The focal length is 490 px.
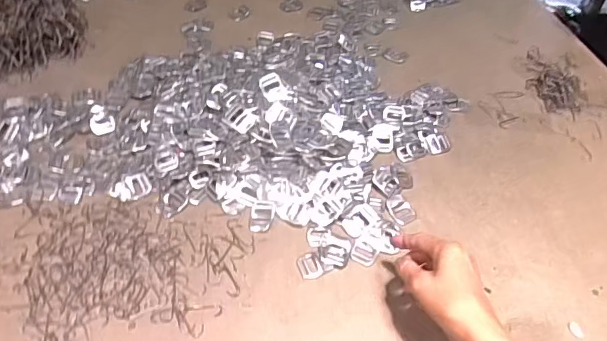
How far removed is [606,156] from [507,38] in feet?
0.966

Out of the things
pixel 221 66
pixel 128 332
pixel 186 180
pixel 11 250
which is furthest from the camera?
pixel 221 66

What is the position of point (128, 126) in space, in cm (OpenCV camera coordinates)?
(-23.0, -5.7, 64.8)

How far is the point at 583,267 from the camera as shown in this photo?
564 mm

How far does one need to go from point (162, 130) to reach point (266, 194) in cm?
16.3

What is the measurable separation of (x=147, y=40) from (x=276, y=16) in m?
0.227

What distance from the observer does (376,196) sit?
0.609 metres

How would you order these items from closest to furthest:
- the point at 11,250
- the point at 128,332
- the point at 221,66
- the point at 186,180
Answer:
the point at 128,332
the point at 11,250
the point at 186,180
the point at 221,66

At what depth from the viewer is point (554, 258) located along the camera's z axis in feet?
1.866

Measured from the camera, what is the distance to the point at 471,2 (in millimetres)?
961

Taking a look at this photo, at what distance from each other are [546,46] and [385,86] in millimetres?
330

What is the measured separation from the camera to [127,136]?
63.9cm

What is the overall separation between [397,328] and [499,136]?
34.8 cm

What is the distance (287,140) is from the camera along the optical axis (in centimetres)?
61.9

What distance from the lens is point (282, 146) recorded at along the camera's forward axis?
2.028 feet

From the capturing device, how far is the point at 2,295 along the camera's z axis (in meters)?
0.489

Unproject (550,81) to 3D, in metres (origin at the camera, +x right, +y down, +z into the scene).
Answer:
(0.391, -0.141, 0.779)

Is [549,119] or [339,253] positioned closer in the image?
[339,253]

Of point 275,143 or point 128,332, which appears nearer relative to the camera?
point 128,332

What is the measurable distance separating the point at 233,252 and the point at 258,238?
0.033 metres

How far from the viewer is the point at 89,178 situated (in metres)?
0.595

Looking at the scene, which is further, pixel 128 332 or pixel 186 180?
pixel 186 180

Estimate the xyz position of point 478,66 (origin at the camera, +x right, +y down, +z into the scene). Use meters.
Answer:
(0.292, -0.173, 0.820)
